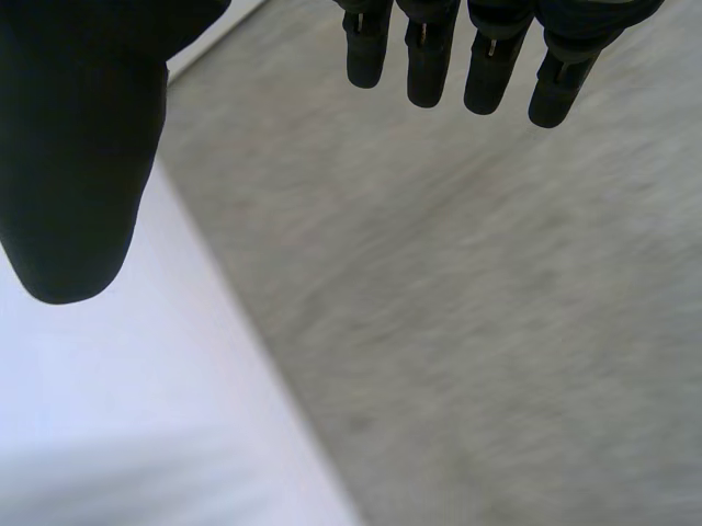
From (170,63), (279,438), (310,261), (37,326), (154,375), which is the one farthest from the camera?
(170,63)

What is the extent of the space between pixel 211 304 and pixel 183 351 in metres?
0.157

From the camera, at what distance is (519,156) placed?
0.641 m

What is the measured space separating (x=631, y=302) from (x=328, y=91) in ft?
1.919

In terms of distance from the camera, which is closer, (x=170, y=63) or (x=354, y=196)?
(x=354, y=196)

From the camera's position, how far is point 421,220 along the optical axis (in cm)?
66.1

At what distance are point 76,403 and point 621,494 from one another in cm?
56.9

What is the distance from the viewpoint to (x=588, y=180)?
0.600m

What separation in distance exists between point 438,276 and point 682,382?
12.43 inches

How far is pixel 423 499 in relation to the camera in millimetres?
555

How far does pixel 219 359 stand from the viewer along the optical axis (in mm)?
530

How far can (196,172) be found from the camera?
828 mm

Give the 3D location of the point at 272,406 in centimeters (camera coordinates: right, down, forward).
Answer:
(-9.9, 19.5, 57.4)

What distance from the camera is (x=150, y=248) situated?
1.855ft

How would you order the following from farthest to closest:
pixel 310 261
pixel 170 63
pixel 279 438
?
pixel 170 63
pixel 310 261
pixel 279 438

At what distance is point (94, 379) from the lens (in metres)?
0.333

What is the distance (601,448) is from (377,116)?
1.898 ft

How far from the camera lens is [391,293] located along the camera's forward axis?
644 mm

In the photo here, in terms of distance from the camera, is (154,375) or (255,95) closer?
(154,375)

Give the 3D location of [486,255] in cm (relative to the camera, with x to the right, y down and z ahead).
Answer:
(19.8, -0.5, 61.6)

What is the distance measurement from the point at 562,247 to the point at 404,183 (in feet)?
0.816

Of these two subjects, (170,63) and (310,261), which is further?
(170,63)

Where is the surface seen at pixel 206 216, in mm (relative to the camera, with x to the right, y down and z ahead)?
(-257, -79, 791)
